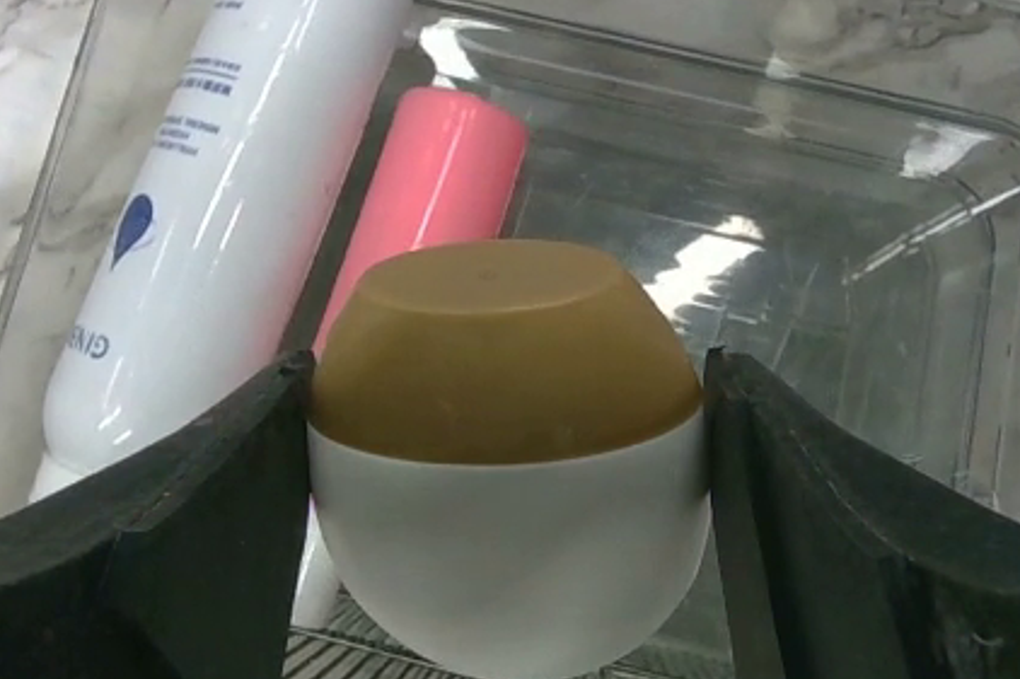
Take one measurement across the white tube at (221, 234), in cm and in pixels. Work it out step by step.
Actual size ≈ 4.2 cm
Edge pixels: (129, 196), (308, 270)
Size in pixels = sqrt((308 - 129)^2 + (270 - 196)^2) = 194 px
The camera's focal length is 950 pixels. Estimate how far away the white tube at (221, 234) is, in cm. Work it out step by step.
Depth = focal length * actual size / size in pixels = 950 * 4.2 / 194 = 20.6 cm
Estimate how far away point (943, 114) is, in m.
0.369
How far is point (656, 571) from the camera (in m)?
0.132
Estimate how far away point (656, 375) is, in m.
0.128
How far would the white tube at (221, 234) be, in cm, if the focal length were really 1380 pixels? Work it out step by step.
Depth = focal length * actual size / size in pixels = 1380 * 4.2 / 194 = 29.9 cm
